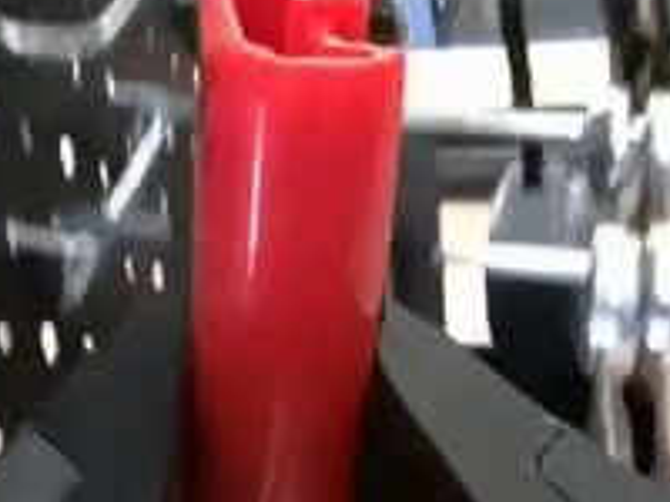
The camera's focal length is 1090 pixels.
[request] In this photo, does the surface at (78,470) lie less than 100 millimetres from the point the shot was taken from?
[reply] yes
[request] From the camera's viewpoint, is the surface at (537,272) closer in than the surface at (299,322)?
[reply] no
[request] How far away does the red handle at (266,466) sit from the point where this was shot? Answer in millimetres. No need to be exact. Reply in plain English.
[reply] It's roughly 87 millimetres from the lens.
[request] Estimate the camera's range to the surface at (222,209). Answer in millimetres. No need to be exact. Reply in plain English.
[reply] 81 millimetres, roughly.
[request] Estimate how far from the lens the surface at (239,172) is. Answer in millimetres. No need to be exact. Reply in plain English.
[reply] Somewhere near 79 millimetres.
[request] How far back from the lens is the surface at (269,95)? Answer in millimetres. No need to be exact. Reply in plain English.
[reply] I'd estimate 75 millimetres.
